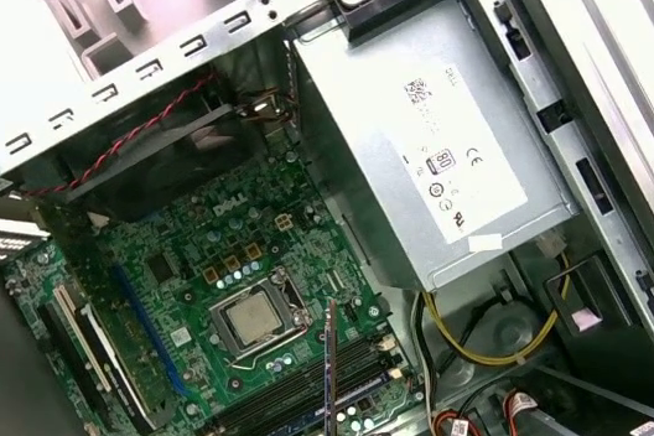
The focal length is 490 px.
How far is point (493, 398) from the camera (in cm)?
37.5
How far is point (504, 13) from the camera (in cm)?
21.3
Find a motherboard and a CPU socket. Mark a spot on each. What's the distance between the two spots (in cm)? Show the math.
Motherboard: pixel (176, 320), depth ≈ 37.2 cm
CPU socket: pixel (265, 316), depth ≈ 36.6 cm
Gap across the image ≈ 6.8 cm
Depth gap = 37.2 − 36.6 = 0.6 cm
Distance = √(gap across the image² + depth gap²) = √(6.8² + 0.6²) = 6.8 cm
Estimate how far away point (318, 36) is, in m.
0.225
